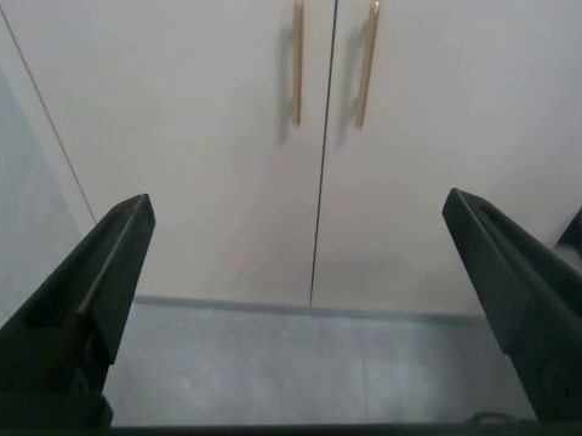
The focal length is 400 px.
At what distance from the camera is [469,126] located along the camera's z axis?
0.514 metres

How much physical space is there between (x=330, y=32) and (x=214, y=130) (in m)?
0.198

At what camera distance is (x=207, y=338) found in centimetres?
86.6

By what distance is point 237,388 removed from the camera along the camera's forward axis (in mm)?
793

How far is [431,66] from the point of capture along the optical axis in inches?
18.19

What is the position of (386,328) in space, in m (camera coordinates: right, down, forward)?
(0.213, 0.254, 0.897)

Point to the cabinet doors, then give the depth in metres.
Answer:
(431, 158), 0.550 metres

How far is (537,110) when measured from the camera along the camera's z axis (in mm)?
493

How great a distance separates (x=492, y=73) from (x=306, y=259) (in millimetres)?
410

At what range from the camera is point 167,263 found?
739mm

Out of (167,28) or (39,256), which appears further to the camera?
(39,256)

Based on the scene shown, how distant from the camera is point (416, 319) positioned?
2.963 ft

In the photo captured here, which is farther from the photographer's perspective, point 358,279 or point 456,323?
point 456,323

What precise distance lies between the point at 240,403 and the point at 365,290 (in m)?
0.340

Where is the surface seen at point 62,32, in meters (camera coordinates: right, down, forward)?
(-0.275, -0.224, 0.452)

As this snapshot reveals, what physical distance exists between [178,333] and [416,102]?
0.693 m

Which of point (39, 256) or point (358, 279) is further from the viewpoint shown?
point (358, 279)

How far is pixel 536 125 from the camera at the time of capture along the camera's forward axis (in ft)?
1.663
